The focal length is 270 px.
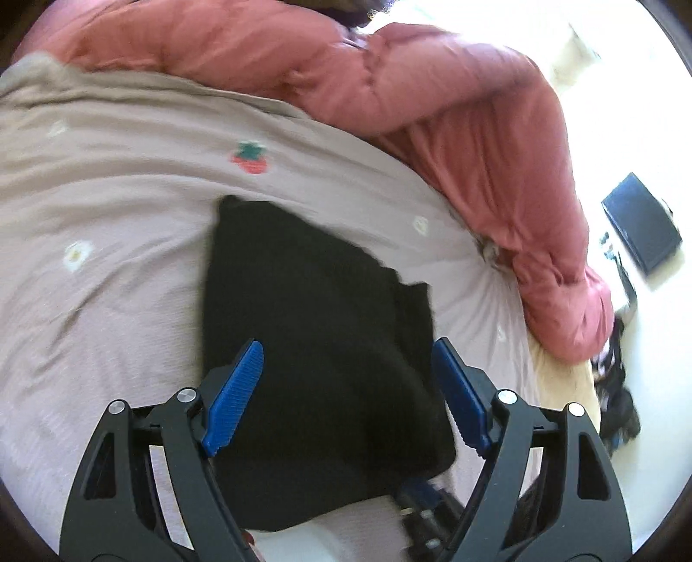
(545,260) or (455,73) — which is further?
(545,260)

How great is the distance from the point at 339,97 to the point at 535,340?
2.094 ft

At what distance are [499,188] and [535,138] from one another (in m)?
0.128

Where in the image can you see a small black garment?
[320, 354]

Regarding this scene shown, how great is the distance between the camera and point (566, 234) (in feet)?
1.233

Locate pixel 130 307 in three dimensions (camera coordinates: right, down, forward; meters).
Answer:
(-0.161, 0.023, 0.150)

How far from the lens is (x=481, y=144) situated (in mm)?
406

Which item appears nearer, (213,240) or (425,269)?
(213,240)

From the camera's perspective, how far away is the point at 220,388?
0.247 feet

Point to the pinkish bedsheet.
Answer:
(108, 194)

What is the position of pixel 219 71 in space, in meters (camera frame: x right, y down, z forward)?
(-0.186, -0.298, 0.270)

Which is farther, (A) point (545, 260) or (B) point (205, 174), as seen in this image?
(A) point (545, 260)

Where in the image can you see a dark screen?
(640, 225)

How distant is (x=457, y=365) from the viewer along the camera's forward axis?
90 mm

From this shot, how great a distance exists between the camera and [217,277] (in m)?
0.187

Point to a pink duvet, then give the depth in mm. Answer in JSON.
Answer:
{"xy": [432, 100], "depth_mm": 341}

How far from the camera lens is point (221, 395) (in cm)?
7.2

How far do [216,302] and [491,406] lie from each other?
17.7 cm

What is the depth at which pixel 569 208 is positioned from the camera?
1.102ft

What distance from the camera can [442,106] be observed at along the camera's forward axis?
35.7 centimetres

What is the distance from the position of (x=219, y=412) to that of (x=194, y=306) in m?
0.143
